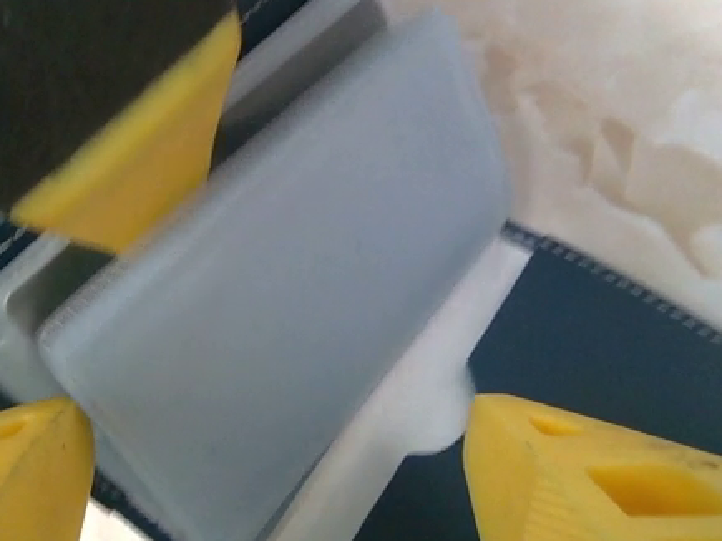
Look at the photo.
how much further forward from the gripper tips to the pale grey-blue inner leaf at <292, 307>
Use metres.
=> That'd be 0.02 m.
